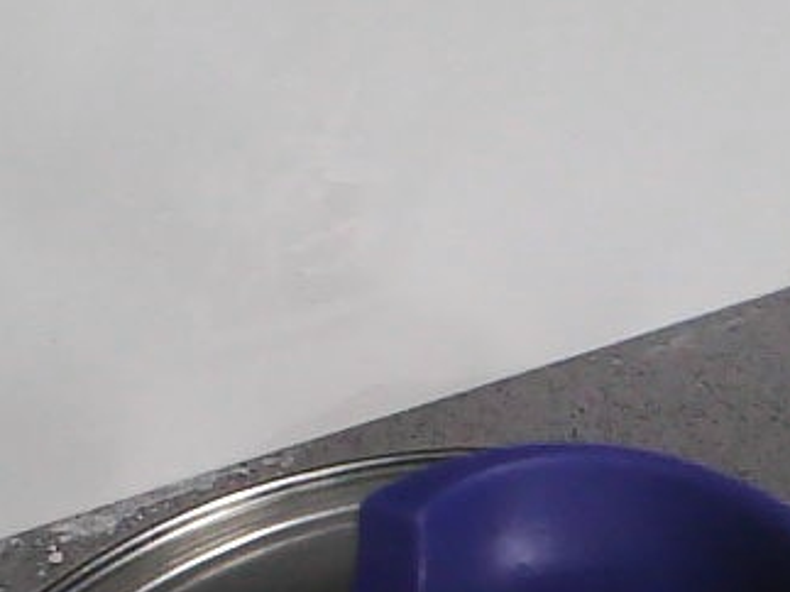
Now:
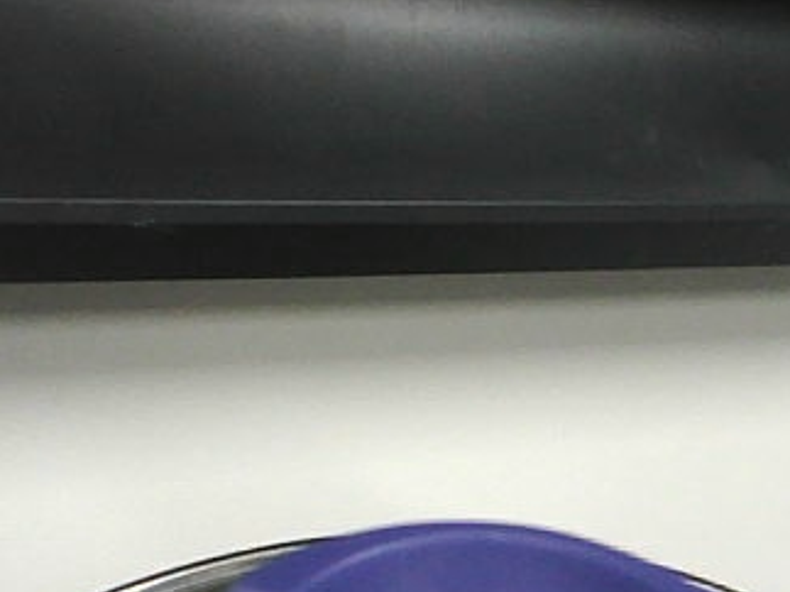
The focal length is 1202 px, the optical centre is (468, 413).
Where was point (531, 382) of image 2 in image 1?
out of view
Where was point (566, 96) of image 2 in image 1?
out of view
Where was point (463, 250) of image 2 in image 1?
out of view
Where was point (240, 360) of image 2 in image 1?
out of view
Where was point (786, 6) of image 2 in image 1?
out of view
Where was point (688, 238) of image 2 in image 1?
out of view
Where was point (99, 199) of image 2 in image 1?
out of view
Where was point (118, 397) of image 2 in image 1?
out of view
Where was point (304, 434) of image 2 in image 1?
out of view
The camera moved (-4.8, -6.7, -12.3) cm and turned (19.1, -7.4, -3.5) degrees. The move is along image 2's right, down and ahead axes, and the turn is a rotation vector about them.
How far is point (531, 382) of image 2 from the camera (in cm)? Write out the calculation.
In image 1: out of view, so can't triangulate
Depth ≈ 45.8 cm
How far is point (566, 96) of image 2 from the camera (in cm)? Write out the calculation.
In image 1: out of view, so can't triangulate
Depth ≈ 38.6 cm
